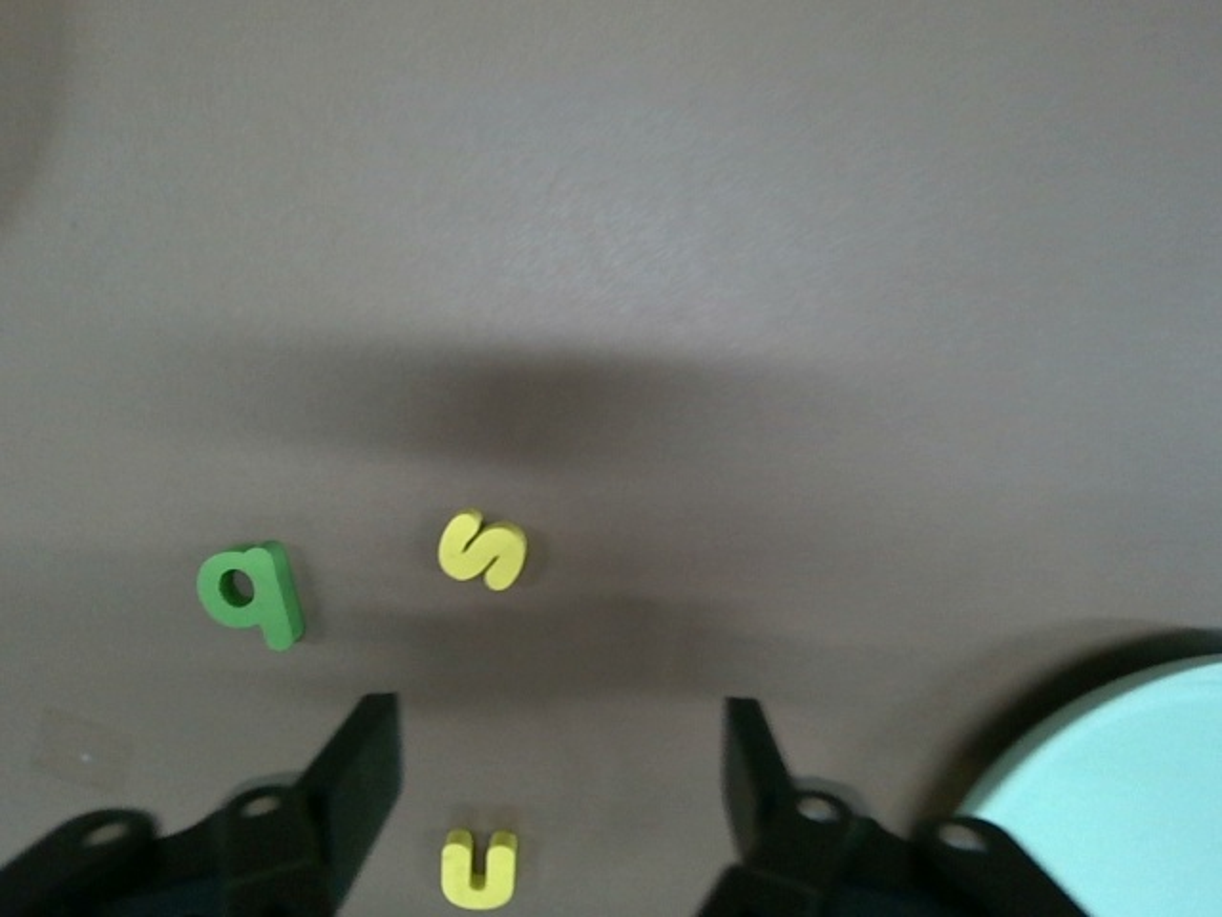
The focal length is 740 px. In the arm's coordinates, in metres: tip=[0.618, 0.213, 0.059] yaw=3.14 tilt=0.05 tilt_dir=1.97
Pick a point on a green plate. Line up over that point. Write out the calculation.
Green plate: pixel (1129, 786)
Going straight down, the gripper lands at: (574, 620)
Error right in the image ~ 0.177 m
Error up in the image ~ -0.058 m
Image right, in the arm's axes = (cos(yaw), sin(yaw)) = (cos(3.14), sin(3.14)) = (-1.000, 0.002)
Image up, in the arm's axes = (-sin(yaw), cos(yaw)) = (-0.002, -1.000)
Move = error right * image right + error up * image up = 0.177 * (-1.000, 0.002) + (-0.058) * (-0.002, -1.000) = (-0.177, 0.058) m
Goal = tip + move = (0.618, 0.213) + (-0.177, 0.058) = (0.441, 0.271) m
Distance to move = sqrt((-0.177)**2 + 0.058**2) = 0.186 m
Already lined up (within 0.02 m)? 0.186 >= 0.02, so no
